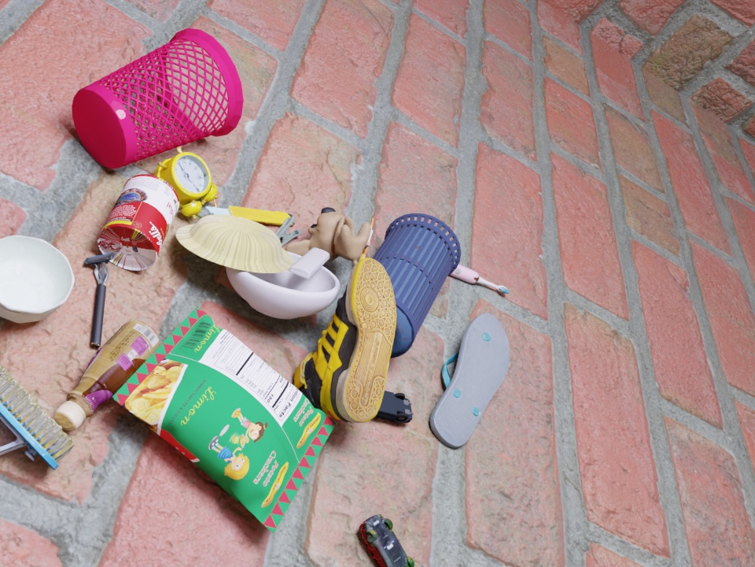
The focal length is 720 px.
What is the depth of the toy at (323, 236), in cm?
120.3
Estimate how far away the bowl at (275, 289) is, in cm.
109.3
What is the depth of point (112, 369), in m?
0.866
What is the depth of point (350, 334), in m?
1.010
